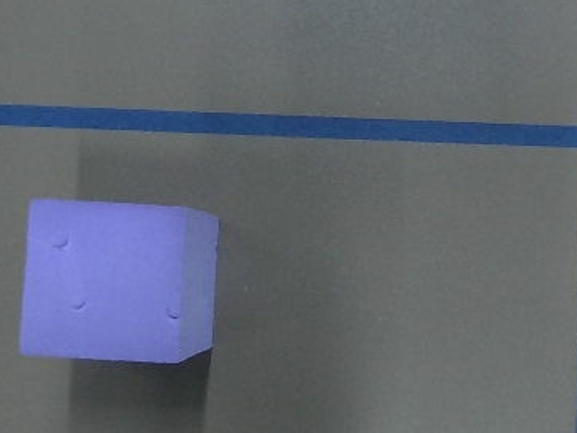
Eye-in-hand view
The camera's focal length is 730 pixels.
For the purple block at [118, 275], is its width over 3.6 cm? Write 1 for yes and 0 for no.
1

